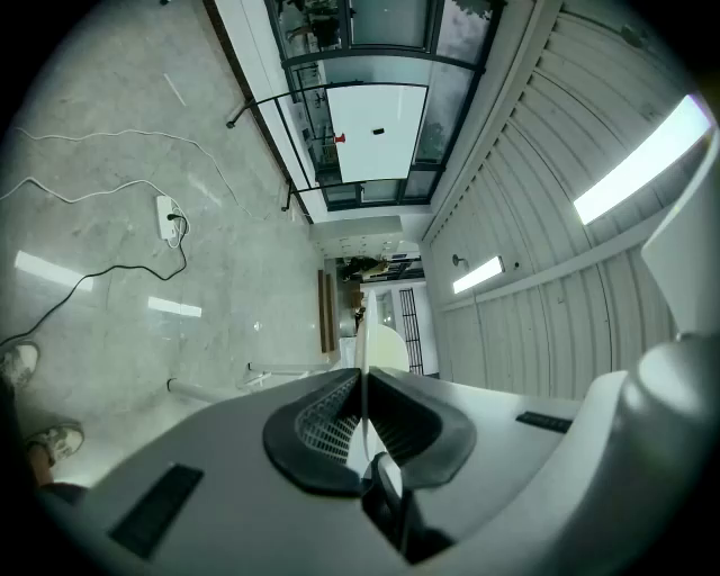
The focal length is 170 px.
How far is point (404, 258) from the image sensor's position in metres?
4.785

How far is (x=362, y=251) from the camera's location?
3.818 meters

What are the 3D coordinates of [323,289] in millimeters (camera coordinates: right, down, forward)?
(-803, 80, 3621)

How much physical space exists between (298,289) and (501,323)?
3042 millimetres

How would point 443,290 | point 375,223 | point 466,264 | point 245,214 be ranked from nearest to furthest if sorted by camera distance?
point 245,214, point 466,264, point 375,223, point 443,290

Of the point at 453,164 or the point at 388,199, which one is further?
the point at 388,199

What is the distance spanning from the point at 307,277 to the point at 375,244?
1573 mm

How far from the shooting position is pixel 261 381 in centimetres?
116.8

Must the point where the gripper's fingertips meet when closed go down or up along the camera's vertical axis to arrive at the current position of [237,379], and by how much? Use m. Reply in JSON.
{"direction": "down", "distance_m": 0.643}

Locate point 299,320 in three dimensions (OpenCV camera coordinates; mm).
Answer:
(-900, 505, 2414)

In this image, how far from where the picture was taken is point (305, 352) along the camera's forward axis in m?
2.441

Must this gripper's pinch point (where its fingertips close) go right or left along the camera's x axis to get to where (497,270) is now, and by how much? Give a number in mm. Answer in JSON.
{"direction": "right", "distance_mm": 1549}

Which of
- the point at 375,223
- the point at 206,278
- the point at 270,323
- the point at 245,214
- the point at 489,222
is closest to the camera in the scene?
the point at 206,278

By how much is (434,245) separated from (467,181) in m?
1.926

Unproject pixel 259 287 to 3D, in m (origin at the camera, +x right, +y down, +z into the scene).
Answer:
(-0.975, 0.014, 1.500)

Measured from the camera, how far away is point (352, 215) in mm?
3317

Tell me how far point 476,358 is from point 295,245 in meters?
3.677

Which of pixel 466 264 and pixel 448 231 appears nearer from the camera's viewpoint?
pixel 466 264

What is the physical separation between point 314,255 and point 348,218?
104.0 centimetres

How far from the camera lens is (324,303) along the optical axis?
141.05 inches

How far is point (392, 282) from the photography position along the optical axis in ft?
17.814

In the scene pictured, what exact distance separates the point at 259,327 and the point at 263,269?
0.590 metres

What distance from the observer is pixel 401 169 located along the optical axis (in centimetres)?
191.5

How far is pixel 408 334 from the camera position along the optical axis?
5.066 meters

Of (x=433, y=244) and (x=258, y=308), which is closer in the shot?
(x=258, y=308)

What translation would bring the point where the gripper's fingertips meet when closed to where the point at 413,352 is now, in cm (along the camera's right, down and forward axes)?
(162.9, 202.4, 486.2)

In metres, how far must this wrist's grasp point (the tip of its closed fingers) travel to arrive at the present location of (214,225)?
1.427
